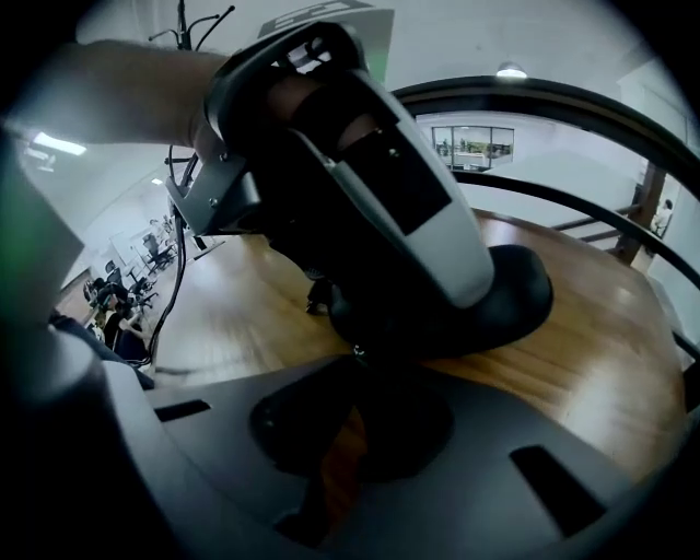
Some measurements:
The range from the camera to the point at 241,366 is 12.4cm.
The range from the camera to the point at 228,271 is 29.7cm.
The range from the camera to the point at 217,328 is 17.0cm.
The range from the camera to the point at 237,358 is 13.3cm.
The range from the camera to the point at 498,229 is 21.8cm.
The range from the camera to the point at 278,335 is 14.7cm.
